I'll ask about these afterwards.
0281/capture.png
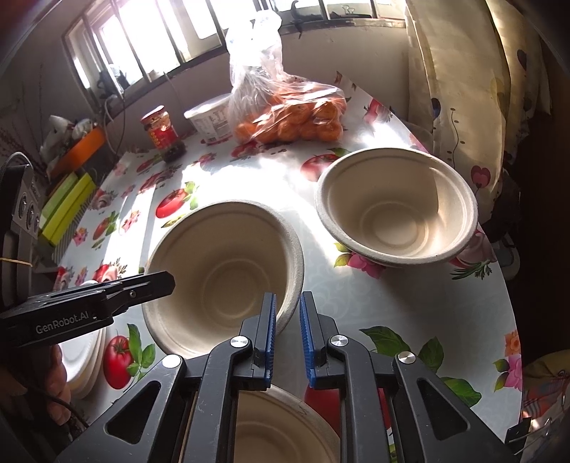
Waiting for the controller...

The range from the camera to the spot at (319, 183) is 17.2 cm.
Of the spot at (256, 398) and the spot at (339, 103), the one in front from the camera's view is the spot at (256, 398).
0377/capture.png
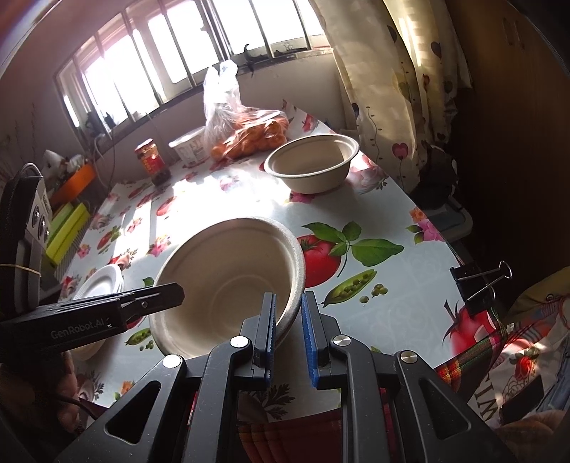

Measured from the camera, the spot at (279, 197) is 31.7 cm away.
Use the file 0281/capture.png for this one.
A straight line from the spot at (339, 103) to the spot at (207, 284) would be 32.8 cm long.
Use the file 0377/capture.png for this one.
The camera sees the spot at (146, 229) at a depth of 39.0 cm.
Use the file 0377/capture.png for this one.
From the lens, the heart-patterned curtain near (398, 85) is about 34.6 cm away.
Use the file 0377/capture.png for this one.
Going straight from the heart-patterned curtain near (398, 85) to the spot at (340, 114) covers 36.2 cm.
